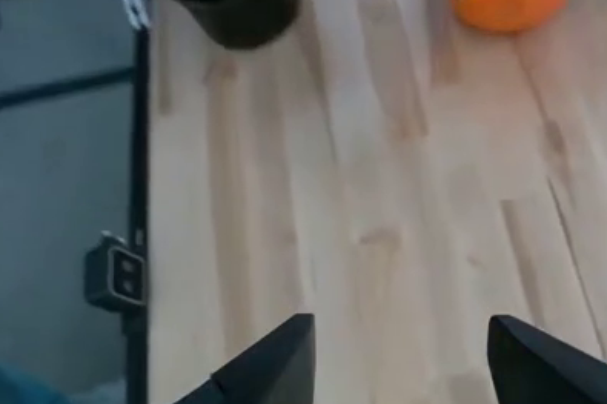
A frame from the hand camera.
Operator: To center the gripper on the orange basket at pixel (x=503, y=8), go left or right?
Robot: Right.
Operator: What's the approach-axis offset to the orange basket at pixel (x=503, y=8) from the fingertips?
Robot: Around 0.395 metres.
